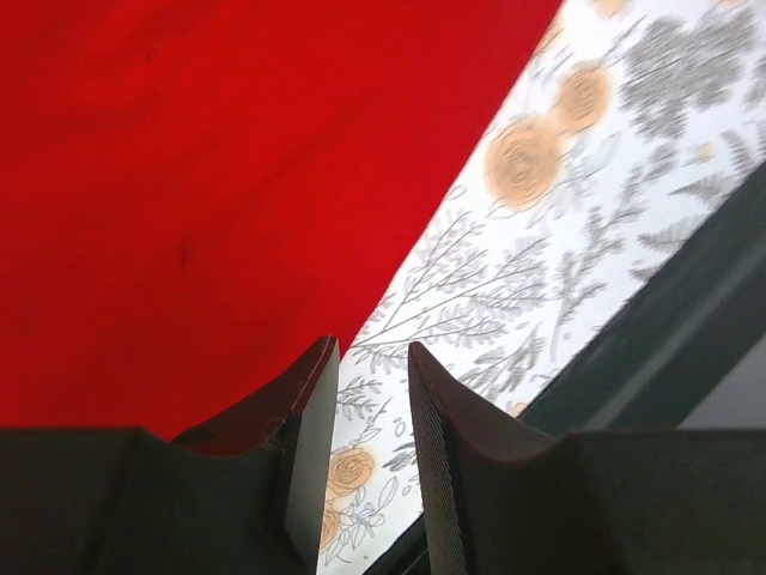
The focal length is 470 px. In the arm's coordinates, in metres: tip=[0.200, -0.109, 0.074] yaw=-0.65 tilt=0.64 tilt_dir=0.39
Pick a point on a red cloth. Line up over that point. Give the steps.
Red cloth: pixel (228, 168)
Spot straight below the gripper: (322, 291)
Gap right in the image ~ -0.034 m
Gap up in the image ~ 0.052 m
Image right, in the arm's axes = (cos(yaw), sin(yaw)) = (cos(-0.65), sin(-0.65)) = (0.796, -0.605)
Image up, in the arm's axes = (-sin(yaw), cos(yaw)) = (0.605, 0.796)
Move = gap right * image right + gap up * image up = -0.034 * (0.796, -0.605) + 0.052 * (0.605, 0.796) = (0.004, 0.062) m
New position = tip + move = (0.200, -0.109) + (0.004, 0.062) = (0.204, -0.047) m
Distance to move = sqrt(0.004**2 + 0.062**2) = 0.062 m
Lined up to begin with (within 0.02 m)? 0.062 >= 0.02, so no
